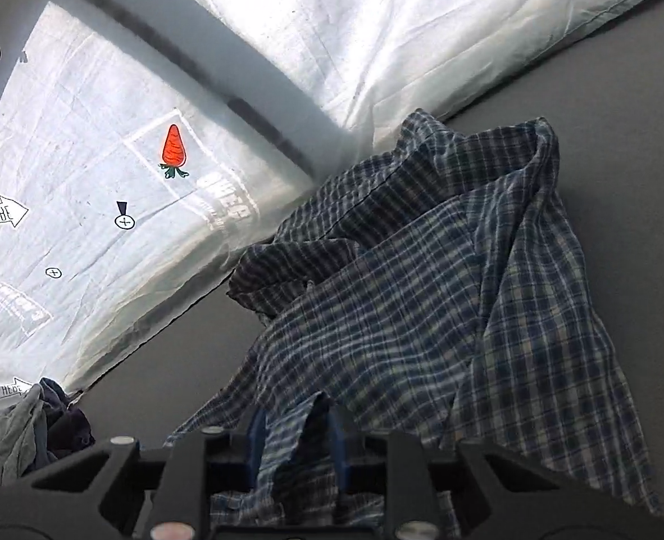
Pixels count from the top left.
the surface at (596, 138) camera depth (meters)	0.238
the plaid shirt at (431, 313) camera depth (meters)	0.216
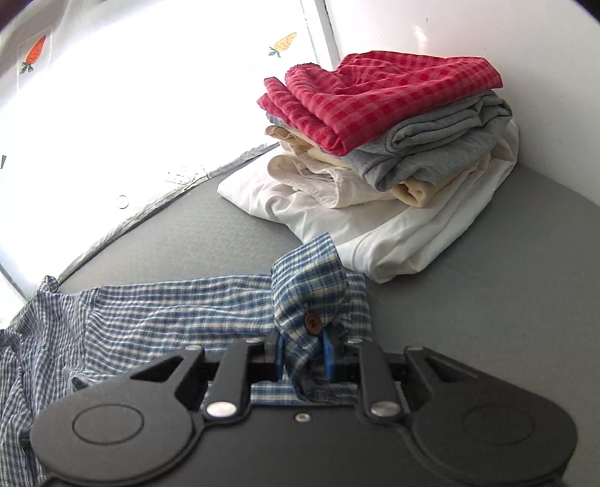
the surface at (127, 209) camera depth (meters)	0.472
the surface at (206, 152) camera depth (meters)	0.506
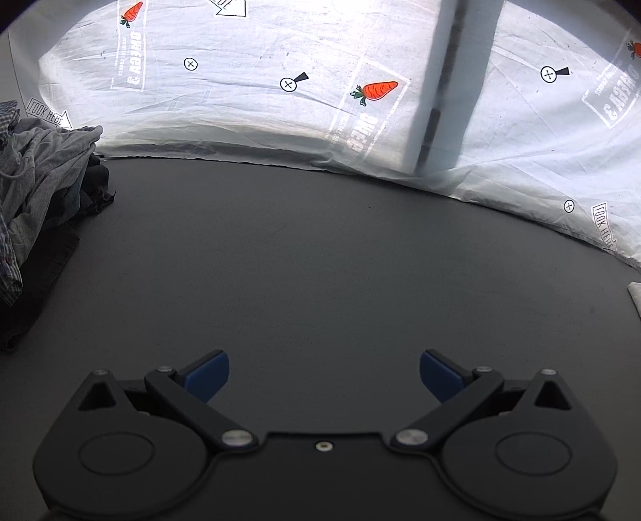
the dark table at (321, 261) camera depth (meters)	0.357
the surface at (189, 446) camera depth (meters)	0.050
